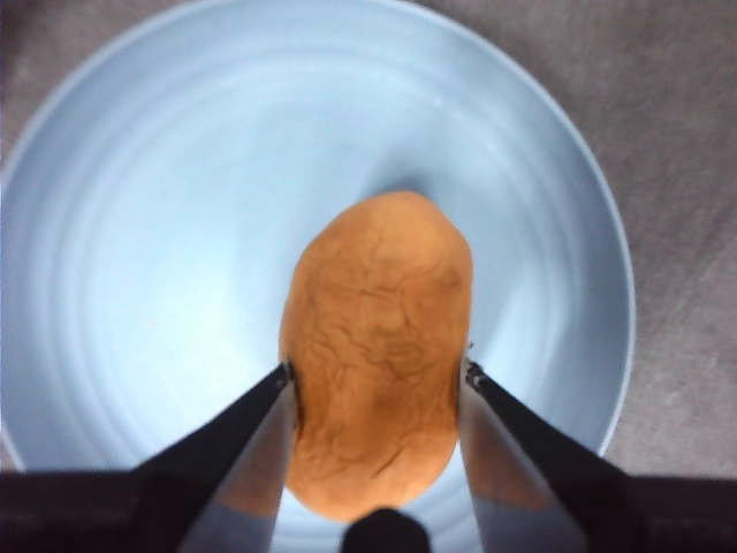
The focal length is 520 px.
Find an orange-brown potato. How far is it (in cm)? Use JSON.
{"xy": [377, 311], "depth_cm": 12.0}
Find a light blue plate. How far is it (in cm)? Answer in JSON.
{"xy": [175, 177], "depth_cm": 17.7}
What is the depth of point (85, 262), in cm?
17.7
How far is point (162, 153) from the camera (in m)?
0.175
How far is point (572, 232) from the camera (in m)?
0.166
